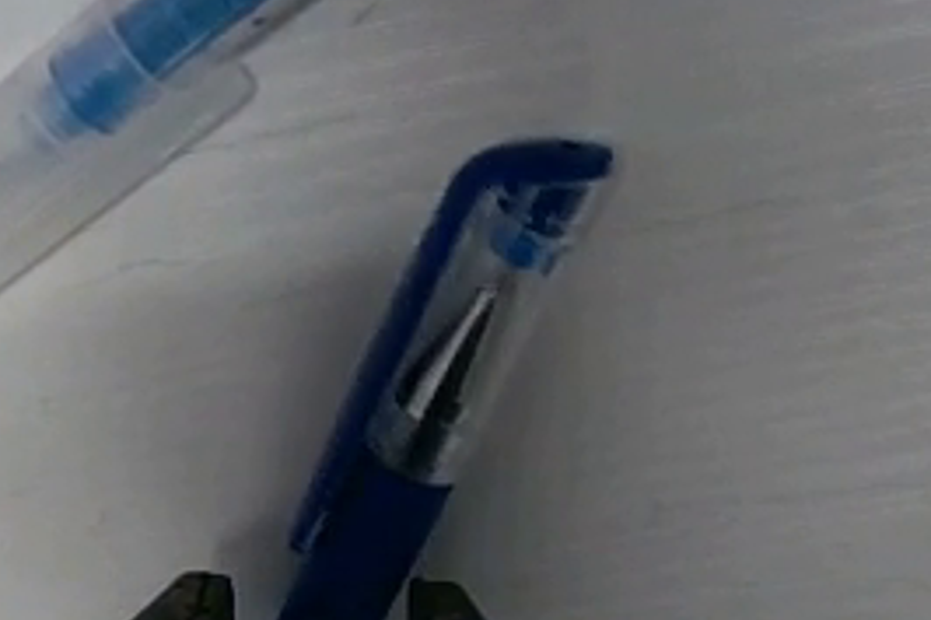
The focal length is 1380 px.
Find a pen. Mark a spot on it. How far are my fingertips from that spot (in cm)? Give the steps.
Where the fingertips would meet: pixel (316, 609), depth ≈ 14.9 cm
Pen: pixel (512, 215), depth ≈ 12.8 cm
Forward = object depth − fingertip depth = 12.8 − 14.9 = -2.1 cm
Right of the fingertips ≈ 1.9 cm
Down from the fingertips ≈ -3.9 cm
Straight-line distance = √(forward² + right² + down²) = √((-2.1)² + 1.9² + (-3.9)²) = 4.8 cm
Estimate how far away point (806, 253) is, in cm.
12.9
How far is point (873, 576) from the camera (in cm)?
14.3
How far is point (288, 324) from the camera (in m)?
0.140
